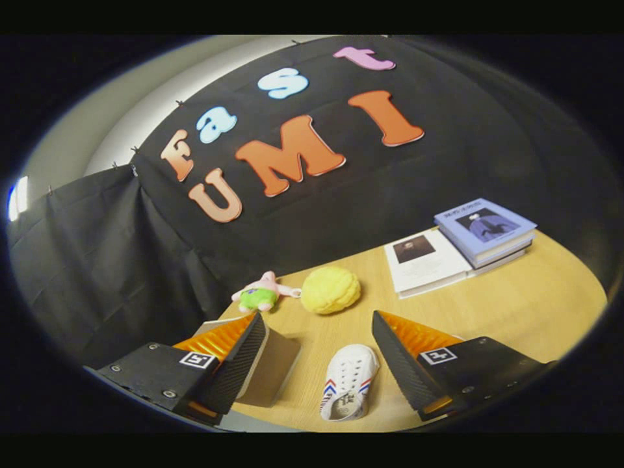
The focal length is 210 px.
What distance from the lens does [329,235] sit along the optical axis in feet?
2.841

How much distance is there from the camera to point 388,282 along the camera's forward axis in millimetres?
491

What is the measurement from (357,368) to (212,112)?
1.086 meters

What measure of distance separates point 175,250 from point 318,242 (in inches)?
31.83

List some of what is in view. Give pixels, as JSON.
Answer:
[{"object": "small white canvas shoe", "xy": [349, 382]}, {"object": "light wooden table", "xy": [513, 305]}]

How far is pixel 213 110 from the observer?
0.711 meters

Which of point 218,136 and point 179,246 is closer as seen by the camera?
point 218,136

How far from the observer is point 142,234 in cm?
87.6

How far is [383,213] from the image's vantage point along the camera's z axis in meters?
0.764

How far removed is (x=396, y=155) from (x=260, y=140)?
0.515 m

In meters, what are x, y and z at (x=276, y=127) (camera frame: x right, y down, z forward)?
(-0.137, -0.470, 0.712)

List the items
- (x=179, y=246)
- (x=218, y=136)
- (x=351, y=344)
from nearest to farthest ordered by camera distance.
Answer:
(x=351, y=344)
(x=218, y=136)
(x=179, y=246)

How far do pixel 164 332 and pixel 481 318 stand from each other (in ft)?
4.128

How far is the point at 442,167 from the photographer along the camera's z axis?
625 mm

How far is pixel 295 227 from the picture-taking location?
0.888 m

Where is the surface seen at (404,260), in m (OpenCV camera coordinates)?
(0.237, 0.076, 0.505)

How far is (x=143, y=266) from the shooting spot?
836 mm

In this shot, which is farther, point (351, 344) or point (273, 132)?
point (273, 132)
